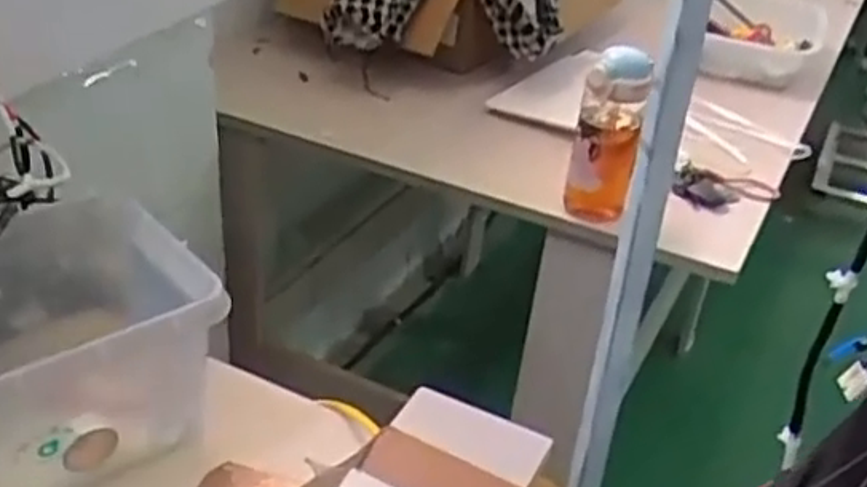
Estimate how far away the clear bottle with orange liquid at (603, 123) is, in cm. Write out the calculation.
Endpoints: (627, 46), (588, 220)
True size ≈ 20.9 cm
Size in the image = √((627 - 588)² + (220 - 46)²) = 178 px
Focal length ≈ 950 px
Distance from the camera = focal length × true size / size in the image = 950 × 20.9 / 178 = 111.5 cm
